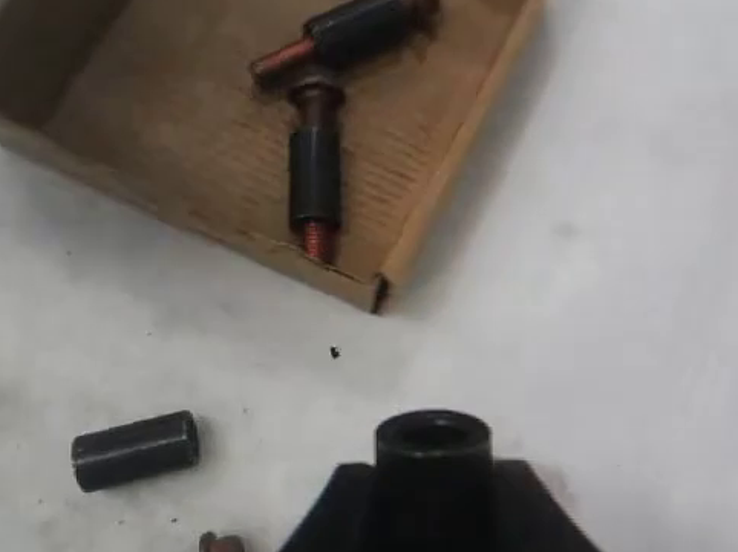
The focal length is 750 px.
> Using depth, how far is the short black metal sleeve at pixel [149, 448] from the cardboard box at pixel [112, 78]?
5.4 inches.
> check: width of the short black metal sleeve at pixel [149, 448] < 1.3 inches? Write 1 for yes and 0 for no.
1
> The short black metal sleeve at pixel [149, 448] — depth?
8.9 inches.
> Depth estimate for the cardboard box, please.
10.8 inches.
